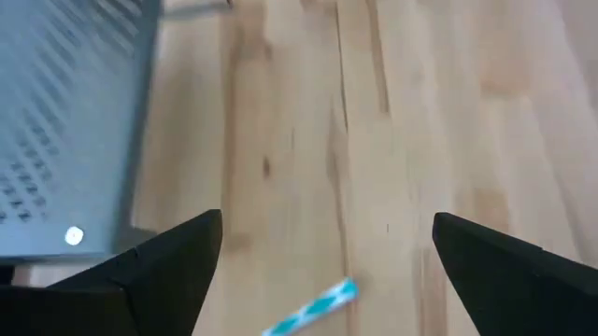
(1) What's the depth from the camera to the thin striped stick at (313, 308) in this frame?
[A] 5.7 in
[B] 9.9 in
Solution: B
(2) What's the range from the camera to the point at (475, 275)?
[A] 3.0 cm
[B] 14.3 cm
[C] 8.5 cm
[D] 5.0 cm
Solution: C
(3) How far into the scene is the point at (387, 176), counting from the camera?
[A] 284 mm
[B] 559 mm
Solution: A
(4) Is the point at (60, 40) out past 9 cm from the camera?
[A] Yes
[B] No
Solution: A
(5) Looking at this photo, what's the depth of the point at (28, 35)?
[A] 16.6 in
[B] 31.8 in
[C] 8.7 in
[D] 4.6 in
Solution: C
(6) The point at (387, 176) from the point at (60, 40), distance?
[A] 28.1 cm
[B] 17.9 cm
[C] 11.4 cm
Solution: A
